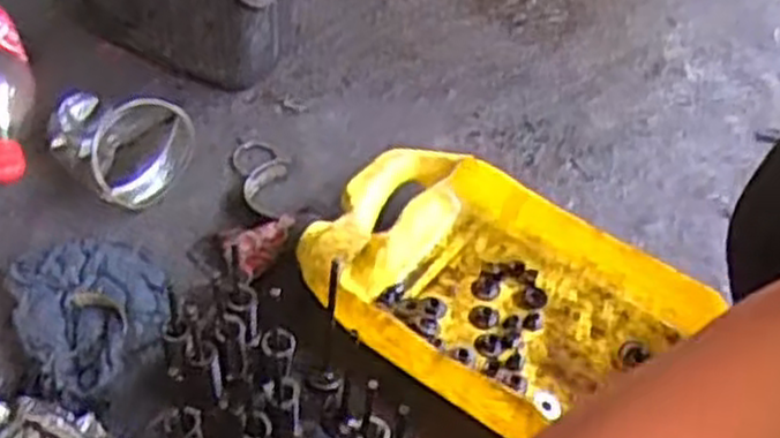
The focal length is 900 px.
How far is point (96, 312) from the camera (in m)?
0.693
